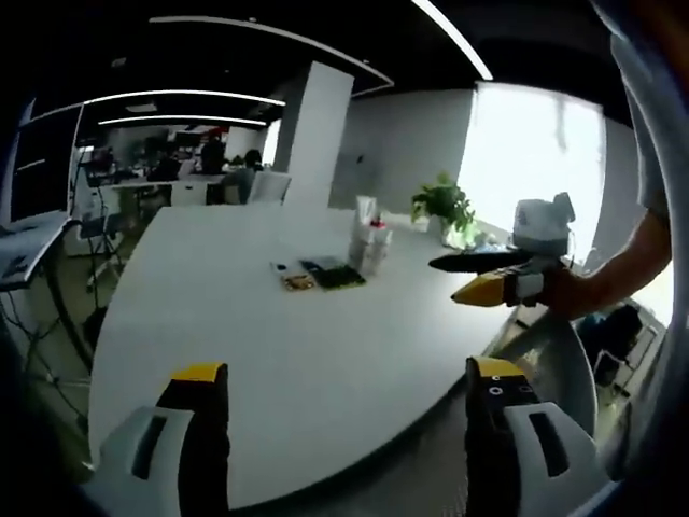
Range to the white table at pixel (x=258, y=333)? Give it in metres. Reply in plain English.

The depth is 0.299 metres.

How distant is the point at (x=395, y=438) from the white pillar at pixel (x=318, y=135)? Give it in metres. Reply in plain English.

I get 3.193 metres.

Okay, the white pillar at pixel (x=318, y=135) versus the potted plant at pixel (x=441, y=205): which one's closer to the camera? Reply in plain English.

The closer one is the potted plant.

Please report the distance between the lens and the point at (x=435, y=281). Give it in metres. Reply in plain English.

Roughly 0.612 metres from the viewpoint.

What distance is there between the point at (x=178, y=147) and the potted plant at pixel (x=441, y=205)? Give it in metres. Reply in plain English.

About 5.127 metres, straight-line.

How much distance separates the camera from the point at (x=185, y=260)? Give it in metres. Reply in plain English.

I'd say 0.435 metres.

Quick one: depth of the point at (x=264, y=200)? Give it in metres. Reply in plain English.

I'd say 2.020 metres.

